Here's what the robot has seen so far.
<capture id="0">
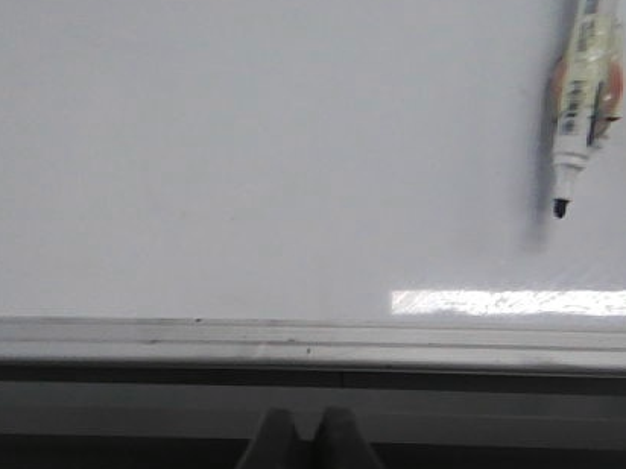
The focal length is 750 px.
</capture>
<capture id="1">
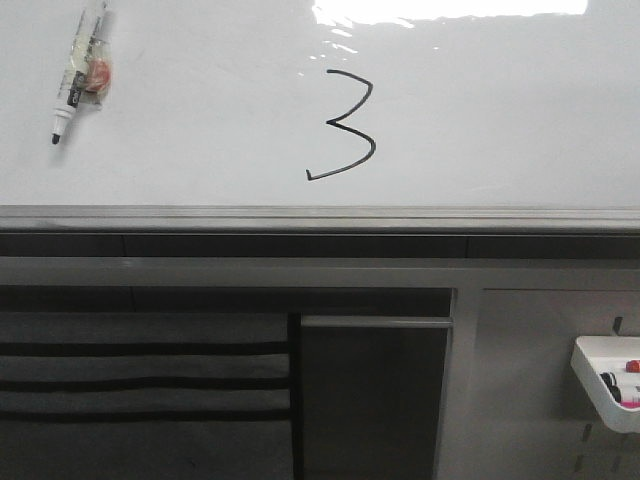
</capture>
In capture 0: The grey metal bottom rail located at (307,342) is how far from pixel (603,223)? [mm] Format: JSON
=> {"value_mm": 137}
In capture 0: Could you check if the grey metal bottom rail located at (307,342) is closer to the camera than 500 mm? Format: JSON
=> {"value": true}
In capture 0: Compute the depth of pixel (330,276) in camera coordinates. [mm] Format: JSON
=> {"value_mm": 324}
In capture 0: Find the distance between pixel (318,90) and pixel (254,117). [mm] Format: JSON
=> {"value_mm": 31}
